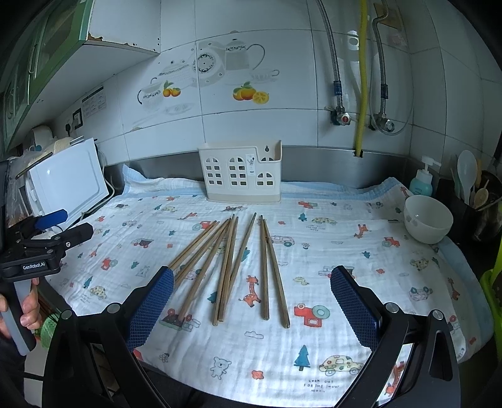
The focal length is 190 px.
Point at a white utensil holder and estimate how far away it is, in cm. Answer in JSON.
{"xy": [241, 172], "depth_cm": 43.6}
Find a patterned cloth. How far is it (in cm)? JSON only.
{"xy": [321, 225], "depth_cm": 37.2}
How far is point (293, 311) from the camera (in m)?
0.221
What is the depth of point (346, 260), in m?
0.283
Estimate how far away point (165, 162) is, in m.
0.581
